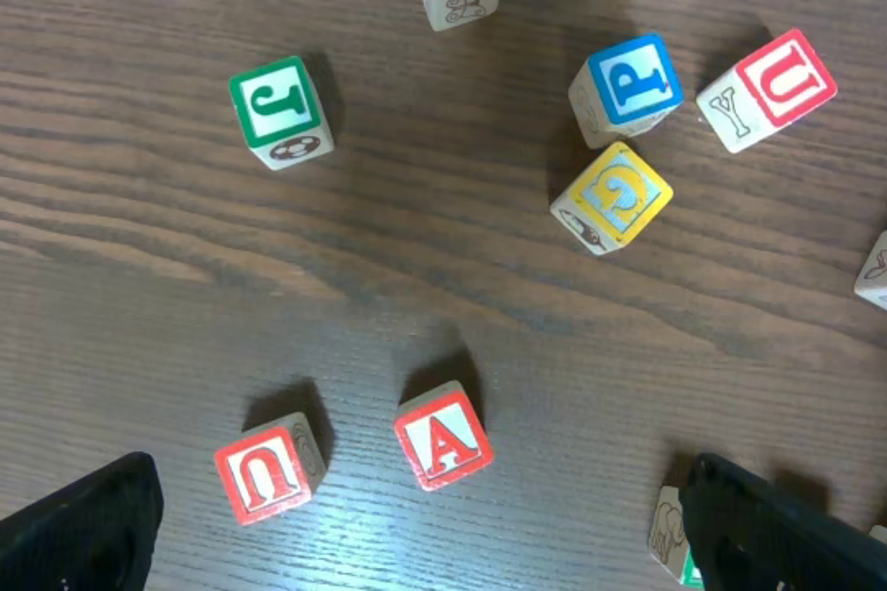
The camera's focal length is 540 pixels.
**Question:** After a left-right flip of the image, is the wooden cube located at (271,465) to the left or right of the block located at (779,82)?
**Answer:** Right.

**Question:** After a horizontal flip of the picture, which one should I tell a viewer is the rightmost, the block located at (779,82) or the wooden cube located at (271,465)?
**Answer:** The wooden cube.

